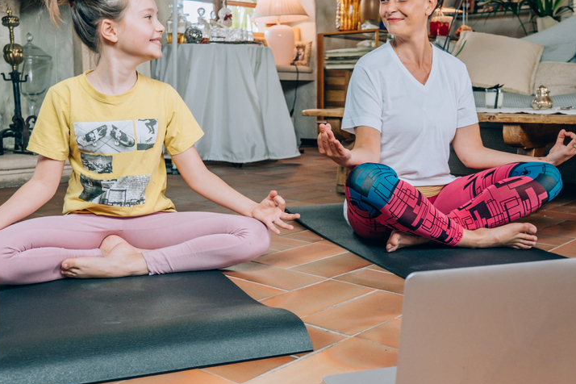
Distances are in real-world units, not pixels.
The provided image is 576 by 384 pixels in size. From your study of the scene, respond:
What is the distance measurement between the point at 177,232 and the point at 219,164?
262 cm

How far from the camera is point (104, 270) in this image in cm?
151

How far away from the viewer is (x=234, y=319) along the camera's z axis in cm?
123

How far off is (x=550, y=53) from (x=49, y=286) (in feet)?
10.9

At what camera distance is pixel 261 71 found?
418cm

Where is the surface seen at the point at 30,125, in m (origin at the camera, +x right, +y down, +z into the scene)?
(-1.49, -0.38, 3.73)

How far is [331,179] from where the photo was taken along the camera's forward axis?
348 centimetres

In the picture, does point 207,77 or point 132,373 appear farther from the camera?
point 207,77

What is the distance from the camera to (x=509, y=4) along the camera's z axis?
17.0 feet

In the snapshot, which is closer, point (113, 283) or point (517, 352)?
point (517, 352)

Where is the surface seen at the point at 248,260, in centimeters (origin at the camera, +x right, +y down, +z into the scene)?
(-11, 19, 176)

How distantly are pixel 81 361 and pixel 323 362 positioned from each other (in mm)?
405

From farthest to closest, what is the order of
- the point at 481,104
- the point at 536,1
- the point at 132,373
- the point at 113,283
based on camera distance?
1. the point at 536,1
2. the point at 481,104
3. the point at 113,283
4. the point at 132,373

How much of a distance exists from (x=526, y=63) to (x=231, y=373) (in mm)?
3178

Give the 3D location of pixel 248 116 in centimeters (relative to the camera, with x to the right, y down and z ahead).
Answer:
(-25, -48, 406)

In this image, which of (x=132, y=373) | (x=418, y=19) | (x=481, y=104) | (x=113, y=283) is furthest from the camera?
(x=481, y=104)

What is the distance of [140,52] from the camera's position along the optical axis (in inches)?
61.3

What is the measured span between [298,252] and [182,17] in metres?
2.76

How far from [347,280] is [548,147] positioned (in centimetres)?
219

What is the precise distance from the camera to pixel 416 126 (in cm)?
183

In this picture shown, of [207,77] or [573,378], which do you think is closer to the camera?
[573,378]

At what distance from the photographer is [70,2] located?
159cm

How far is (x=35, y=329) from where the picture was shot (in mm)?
1197
